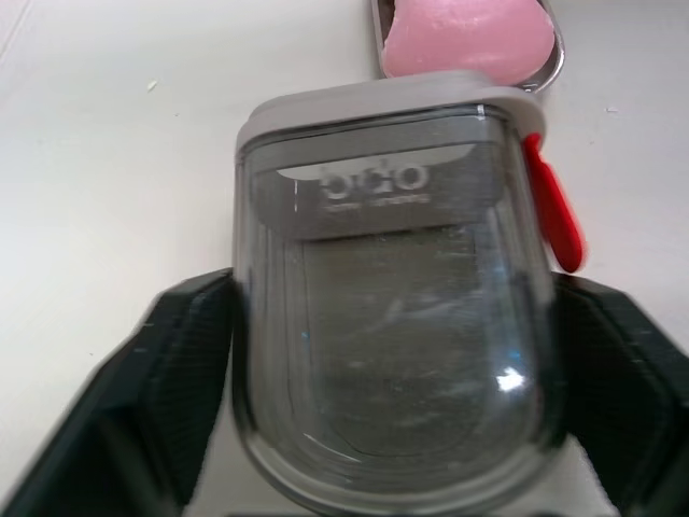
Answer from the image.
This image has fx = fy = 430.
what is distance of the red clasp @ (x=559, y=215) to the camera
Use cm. 8.8 centimeters.
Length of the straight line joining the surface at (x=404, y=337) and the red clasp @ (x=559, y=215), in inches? 1.7 inches.
